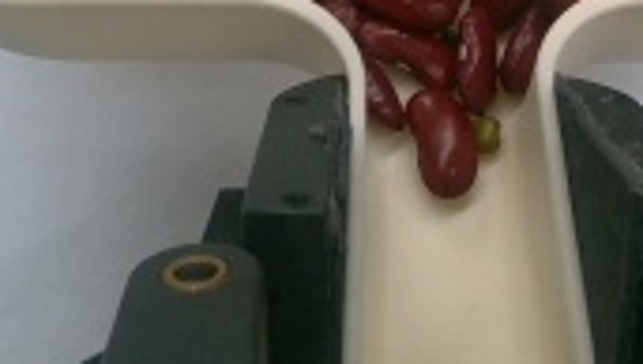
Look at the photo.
The range from the camera to the point at (73,106) is 186 mm.
The scene depth at the point at (434,335) is 95 mm.
The distance separating the point at (1,358) and the point at (73,106) is roughly 58 mm.
The depth of the point at (1,358) is 156 mm.
The image puts the point at (325,5) at a depth of 115 mm.
